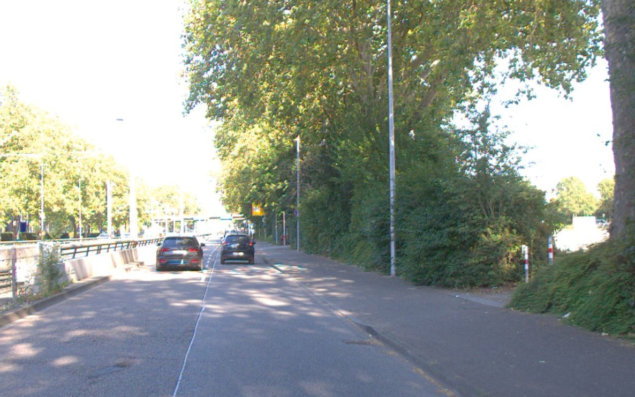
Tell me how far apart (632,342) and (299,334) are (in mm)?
5073

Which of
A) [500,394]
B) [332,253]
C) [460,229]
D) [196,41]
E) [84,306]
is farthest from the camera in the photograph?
[332,253]

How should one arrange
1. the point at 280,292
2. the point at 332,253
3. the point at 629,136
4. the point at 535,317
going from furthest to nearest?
the point at 332,253, the point at 280,292, the point at 535,317, the point at 629,136

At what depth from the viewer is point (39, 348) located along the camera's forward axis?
1139cm

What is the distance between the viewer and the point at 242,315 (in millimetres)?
16615

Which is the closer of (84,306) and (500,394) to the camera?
(500,394)

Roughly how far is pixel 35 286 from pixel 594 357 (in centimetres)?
1327

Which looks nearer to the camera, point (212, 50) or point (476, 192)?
point (476, 192)

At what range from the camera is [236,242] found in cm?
4216

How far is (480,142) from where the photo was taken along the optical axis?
62.6 feet

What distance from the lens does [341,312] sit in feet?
58.2

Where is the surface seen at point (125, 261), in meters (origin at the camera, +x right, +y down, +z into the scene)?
(-8.27, 2.60, 36.75)

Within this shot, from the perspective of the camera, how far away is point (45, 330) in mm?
13589

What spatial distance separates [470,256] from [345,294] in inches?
127

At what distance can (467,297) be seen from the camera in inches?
748

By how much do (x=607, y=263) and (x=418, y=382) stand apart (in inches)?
169

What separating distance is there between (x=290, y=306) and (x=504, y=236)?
16.7ft

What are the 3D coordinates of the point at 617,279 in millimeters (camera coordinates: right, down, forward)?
(4012, 1037, 11873)

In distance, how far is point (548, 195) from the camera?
21160 millimetres

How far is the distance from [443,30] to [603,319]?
9.37 metres

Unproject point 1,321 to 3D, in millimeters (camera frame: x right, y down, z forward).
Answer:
(-5208, 1923, 13900)

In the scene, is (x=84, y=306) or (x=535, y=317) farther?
(x=84, y=306)

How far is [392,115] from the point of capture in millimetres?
32687
